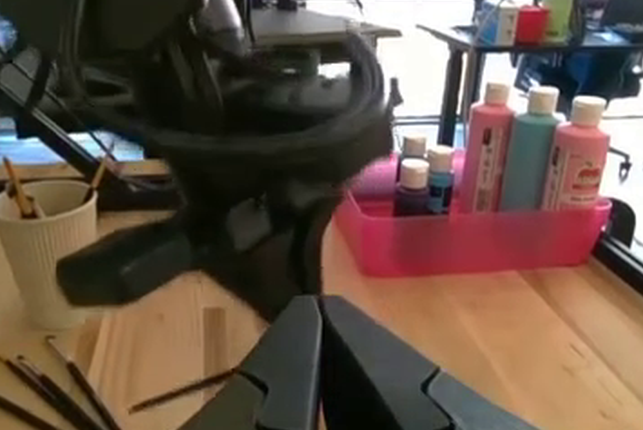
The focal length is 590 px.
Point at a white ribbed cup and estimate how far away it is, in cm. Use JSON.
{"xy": [38, 240], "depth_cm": 44.7}
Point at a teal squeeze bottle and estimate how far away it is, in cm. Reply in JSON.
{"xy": [535, 126], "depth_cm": 57.8}
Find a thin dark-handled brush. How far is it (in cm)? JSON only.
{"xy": [67, 361], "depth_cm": 45.1}
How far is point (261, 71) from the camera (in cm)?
24.4
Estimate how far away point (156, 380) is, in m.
0.44
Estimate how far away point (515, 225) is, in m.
0.56
